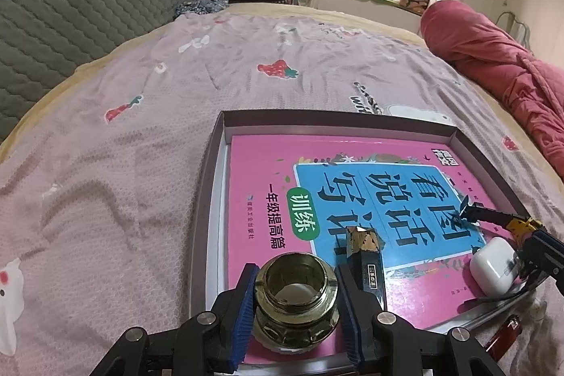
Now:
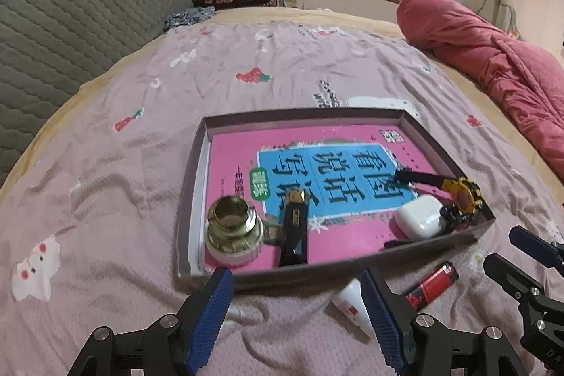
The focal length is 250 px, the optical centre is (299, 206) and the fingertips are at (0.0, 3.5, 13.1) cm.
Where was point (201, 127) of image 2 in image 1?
[218, 125]
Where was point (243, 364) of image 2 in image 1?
out of view
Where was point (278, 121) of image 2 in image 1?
[316, 126]
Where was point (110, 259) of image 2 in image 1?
[87, 309]
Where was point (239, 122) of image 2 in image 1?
[266, 122]
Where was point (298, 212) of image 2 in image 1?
[373, 266]
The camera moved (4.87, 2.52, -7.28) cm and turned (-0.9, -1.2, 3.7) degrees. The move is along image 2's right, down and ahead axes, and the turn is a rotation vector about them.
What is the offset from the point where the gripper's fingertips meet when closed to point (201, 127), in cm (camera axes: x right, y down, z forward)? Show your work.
Match in image 1: (218, 125)
Lens distortion: too large to triangulate
Estimated depth ≈ 28.6 cm
Right of the camera ≈ -12.4 cm
Down from the camera ≈ -9.9 cm
From the fingertips = (right, down, depth) − fingertips = (-12.4, -9.9, 28.6) − (0.0, 3.5, 13.1) = (-12.4, -13.4, 15.5) cm
Between the fingers? no
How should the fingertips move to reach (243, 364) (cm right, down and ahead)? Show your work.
Match in image 1: out of view, so can't triangulate
Estimated depth ≈ 15.0 cm
Right of the camera ≈ -4.1 cm
Down from the camera ≈ 11.4 cm
From the fingertips = (right, down, depth) − fingertips = (-4.1, 11.4, 15.0) − (0.0, 3.5, 13.1) = (-4.1, 7.9, 1.9) cm
Between the fingers? no
